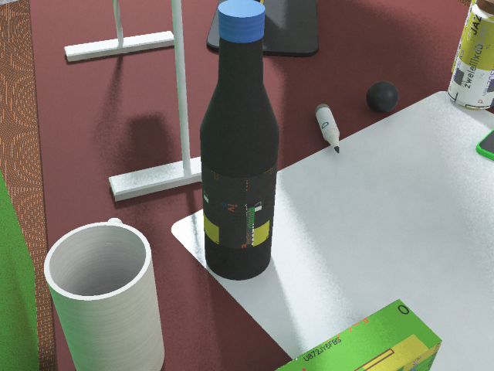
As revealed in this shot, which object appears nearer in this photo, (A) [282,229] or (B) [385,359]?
(B) [385,359]

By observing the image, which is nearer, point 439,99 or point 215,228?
point 215,228

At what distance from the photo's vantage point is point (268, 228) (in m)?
0.451

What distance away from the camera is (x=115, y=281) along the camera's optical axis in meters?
0.401

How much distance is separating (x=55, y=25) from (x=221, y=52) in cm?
60.6

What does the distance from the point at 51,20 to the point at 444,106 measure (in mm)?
623

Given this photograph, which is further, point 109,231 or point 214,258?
point 214,258

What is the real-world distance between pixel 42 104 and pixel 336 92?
0.382m

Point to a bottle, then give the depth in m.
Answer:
[239,150], 0.383 m

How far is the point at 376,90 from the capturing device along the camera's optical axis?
26.02 inches

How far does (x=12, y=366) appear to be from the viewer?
991 mm

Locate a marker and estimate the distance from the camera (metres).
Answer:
(328, 125), 0.628 metres

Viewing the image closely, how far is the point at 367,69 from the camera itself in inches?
30.43

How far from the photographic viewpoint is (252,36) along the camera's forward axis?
34.5cm

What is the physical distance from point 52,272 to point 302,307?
207 mm

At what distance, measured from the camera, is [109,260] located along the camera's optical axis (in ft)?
1.264

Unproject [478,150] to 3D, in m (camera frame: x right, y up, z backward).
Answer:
(0.265, 0.040, -0.620)

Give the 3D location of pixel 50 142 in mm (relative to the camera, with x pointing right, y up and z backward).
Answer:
(-226, 49, -623)

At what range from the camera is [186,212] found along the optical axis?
1.765 feet
